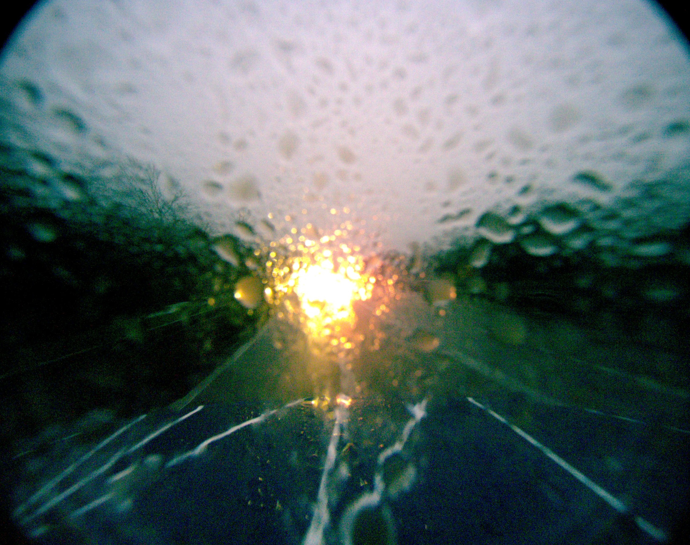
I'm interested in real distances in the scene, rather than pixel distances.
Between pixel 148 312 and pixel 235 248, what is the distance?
27.3 m

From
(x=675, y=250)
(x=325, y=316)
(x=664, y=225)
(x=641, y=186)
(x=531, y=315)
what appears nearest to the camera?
(x=325, y=316)

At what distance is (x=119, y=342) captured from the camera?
5.23 metres

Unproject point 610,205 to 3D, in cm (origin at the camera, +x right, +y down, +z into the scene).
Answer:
(4078, -1081, 3744)

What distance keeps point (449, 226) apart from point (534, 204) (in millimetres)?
38669

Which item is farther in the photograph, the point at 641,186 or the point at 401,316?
the point at 641,186

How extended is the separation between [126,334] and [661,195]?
53.5m

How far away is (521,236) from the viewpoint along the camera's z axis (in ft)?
128

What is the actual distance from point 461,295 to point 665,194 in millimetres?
38275

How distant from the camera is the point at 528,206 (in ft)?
127

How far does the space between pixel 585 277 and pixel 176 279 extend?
54.3 m

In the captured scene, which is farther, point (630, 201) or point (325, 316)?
point (630, 201)

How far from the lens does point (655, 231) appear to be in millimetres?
30619

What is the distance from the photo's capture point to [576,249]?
33103mm

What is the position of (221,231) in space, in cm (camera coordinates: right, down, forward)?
(-3523, -1242, 6856)

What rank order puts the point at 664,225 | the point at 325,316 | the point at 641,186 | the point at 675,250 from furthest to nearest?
the point at 641,186 → the point at 664,225 → the point at 675,250 → the point at 325,316

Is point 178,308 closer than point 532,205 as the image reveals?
Yes

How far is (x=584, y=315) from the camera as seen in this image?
973cm

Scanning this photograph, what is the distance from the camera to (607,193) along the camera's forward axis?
116 ft

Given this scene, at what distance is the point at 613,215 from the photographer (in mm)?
33687

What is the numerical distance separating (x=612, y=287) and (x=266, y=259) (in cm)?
4975

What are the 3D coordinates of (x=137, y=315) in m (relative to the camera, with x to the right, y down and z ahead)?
(-10.54, 2.03, 12.23)

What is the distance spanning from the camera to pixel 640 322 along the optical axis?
8.27 metres
